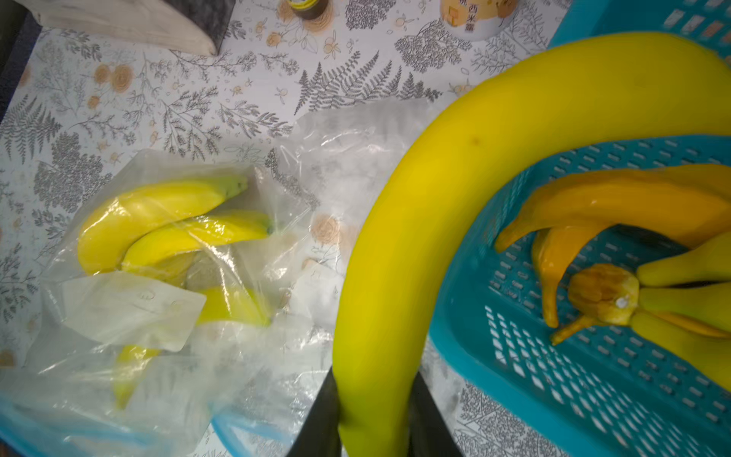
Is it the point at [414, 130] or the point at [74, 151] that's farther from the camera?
The point at [74, 151].

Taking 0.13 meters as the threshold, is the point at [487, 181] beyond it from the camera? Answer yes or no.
No.

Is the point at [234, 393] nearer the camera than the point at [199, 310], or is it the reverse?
The point at [199, 310].

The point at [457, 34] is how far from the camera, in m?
0.252 meters.

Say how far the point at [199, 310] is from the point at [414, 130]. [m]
0.252 meters.

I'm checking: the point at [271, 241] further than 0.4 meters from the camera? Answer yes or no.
No.

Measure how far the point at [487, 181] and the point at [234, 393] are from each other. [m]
0.317 meters.

